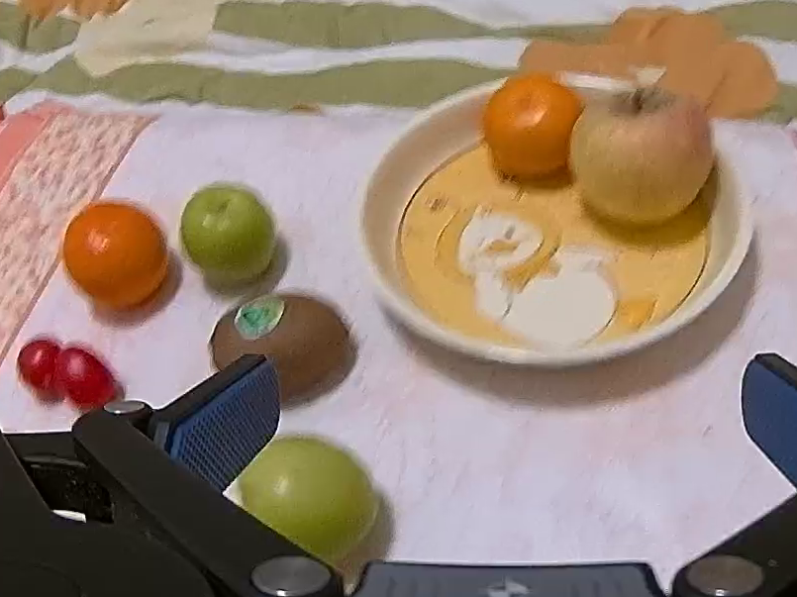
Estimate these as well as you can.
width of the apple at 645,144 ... 7.1 centimeters
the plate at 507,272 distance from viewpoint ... 36.8 centimeters
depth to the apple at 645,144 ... 34.4 centimeters
